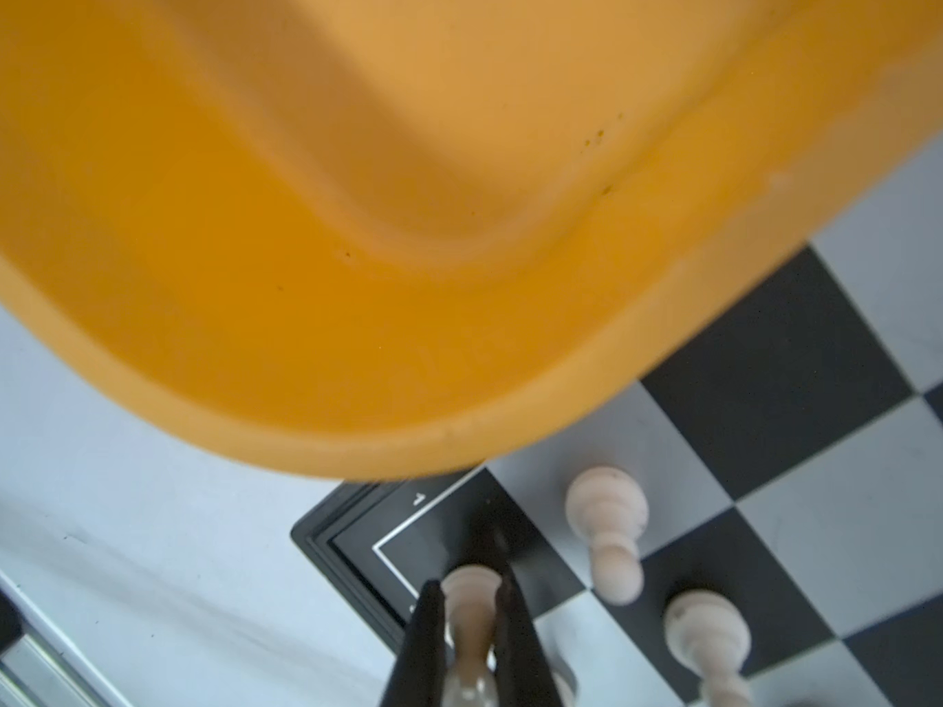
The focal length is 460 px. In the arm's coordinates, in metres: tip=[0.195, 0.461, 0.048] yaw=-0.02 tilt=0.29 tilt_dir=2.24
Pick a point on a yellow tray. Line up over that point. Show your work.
Yellow tray: at (361, 203)
Spot straight below the gripper: (460, 606)
Error right in the picture ~ -0.028 m
Error up in the picture ~ 0.075 m
Picture right, in the arm's axes = (cos(yaw), sin(yaw)) = (cos(-0.02), sin(-0.02)) = (1.000, -0.020)
Picture up, in the arm's axes = (-sin(yaw), cos(yaw)) = (0.020, 1.000)
Move = error right * picture right + error up * picture up = -0.028 * (1.000, -0.020) + 0.075 * (0.020, 1.000) = (-0.026, 0.076) m
Target = tip + move = (0.195, 0.461) + (-0.026, 0.076) = (0.169, 0.537) m
Distance to move = sqrt((-0.026)**2 + 0.076**2) = 0.080 m
Lined up before the move (within 0.02 m)? 0.080 >= 0.02, so no
